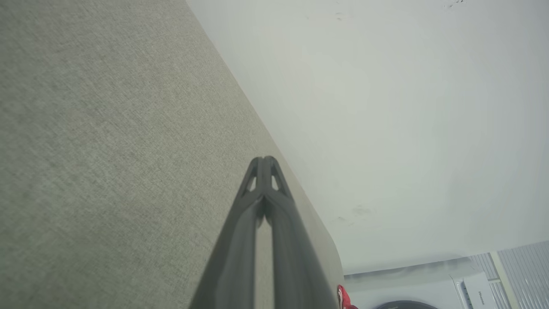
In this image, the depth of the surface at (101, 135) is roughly 0.151 m.
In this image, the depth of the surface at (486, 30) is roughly 0.489 m.
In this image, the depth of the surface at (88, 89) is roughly 0.152 m.
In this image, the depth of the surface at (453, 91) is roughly 0.579 m.
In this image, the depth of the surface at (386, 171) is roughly 0.759 m.
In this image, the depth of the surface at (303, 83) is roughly 0.612 m.
